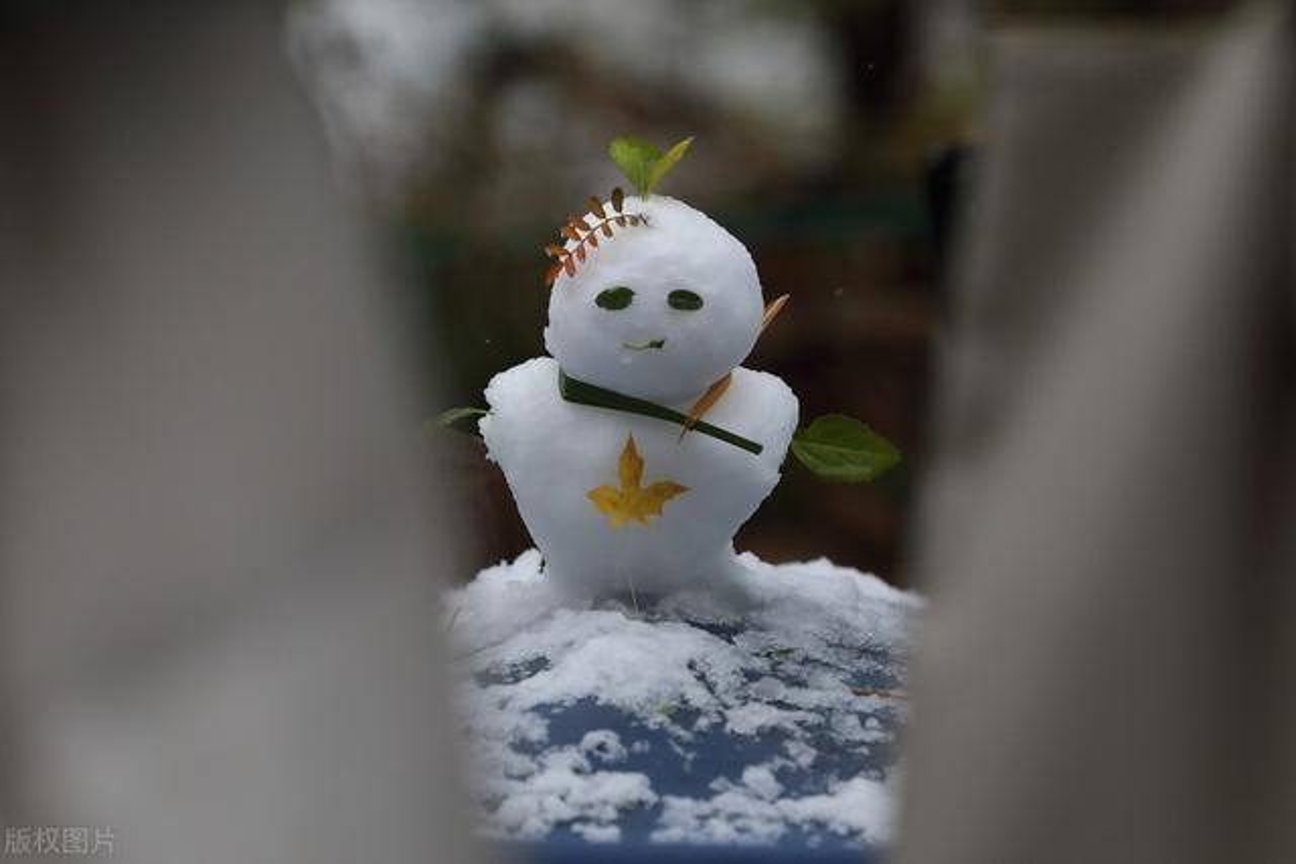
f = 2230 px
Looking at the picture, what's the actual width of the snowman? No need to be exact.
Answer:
0.2 metres
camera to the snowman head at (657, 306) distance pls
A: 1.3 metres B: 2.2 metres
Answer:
A: 1.3 metres
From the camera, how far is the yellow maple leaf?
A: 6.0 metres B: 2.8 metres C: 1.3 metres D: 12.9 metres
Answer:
C: 1.3 metres
